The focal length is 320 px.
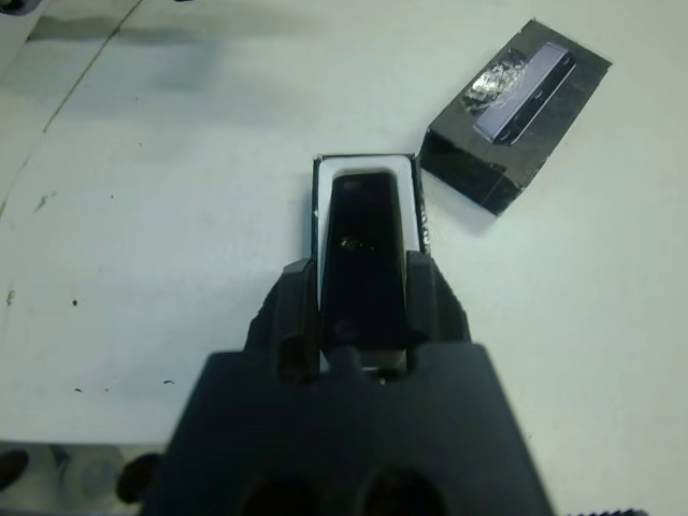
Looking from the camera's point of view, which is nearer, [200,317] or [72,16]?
[200,317]

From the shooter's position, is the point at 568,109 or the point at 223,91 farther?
the point at 223,91

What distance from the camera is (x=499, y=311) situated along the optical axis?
144 mm

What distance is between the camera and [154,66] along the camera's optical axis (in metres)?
0.18

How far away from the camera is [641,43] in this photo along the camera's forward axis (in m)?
0.21

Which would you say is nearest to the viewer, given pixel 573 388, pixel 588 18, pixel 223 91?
pixel 573 388

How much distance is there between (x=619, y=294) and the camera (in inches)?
5.86

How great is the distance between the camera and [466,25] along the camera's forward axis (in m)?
0.21

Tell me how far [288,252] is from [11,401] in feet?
0.42

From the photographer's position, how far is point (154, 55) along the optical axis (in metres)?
0.19

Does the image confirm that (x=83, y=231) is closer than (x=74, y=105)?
Yes

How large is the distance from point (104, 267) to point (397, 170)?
139 millimetres

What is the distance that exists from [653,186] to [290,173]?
195 millimetres

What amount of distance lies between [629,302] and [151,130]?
0.26 metres

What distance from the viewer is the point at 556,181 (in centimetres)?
16.9

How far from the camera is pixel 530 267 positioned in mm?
152

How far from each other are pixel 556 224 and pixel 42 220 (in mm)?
252

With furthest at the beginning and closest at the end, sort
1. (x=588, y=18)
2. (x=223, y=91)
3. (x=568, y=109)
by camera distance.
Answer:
(x=588, y=18)
(x=223, y=91)
(x=568, y=109)

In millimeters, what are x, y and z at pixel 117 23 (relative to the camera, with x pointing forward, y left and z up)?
(198, 152, 162)

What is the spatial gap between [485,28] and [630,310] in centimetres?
19.3

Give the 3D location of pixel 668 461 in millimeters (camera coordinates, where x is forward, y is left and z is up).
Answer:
(125, -128, -76)

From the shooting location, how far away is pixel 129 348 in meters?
0.13

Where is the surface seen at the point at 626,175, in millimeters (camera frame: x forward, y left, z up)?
(172, -148, 55)
